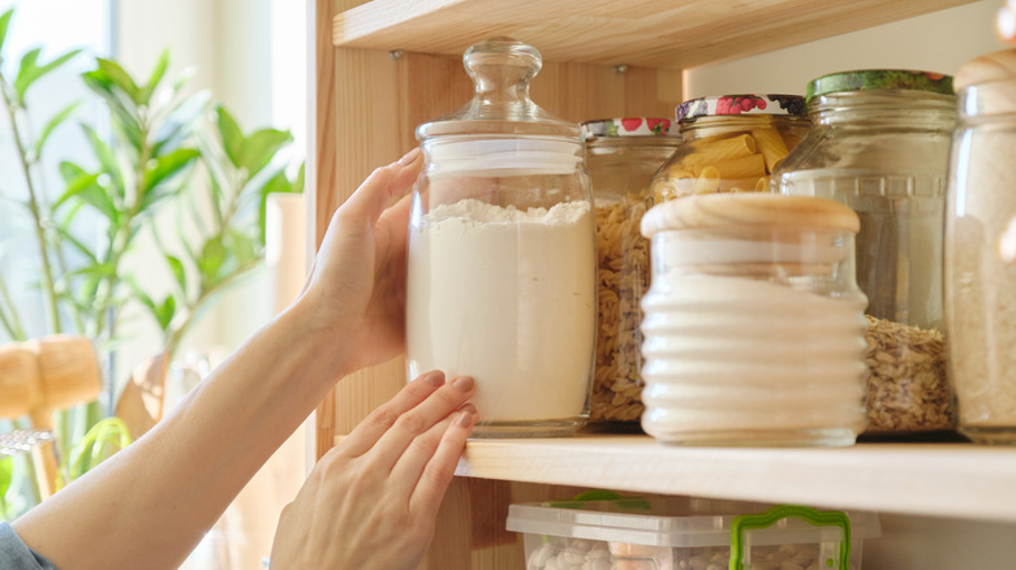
> Actual length of the glass jar at pixel (x=504, y=253), please. Measure in m.
0.233 m
> How wide must the gripper open to fit around the glass jar at pixel (x=504, y=253)? Measure in m.
0.109 m
> What's the z-distance of the glass jar at pixel (x=504, y=253) from the camera? Measure in m.
0.969 m
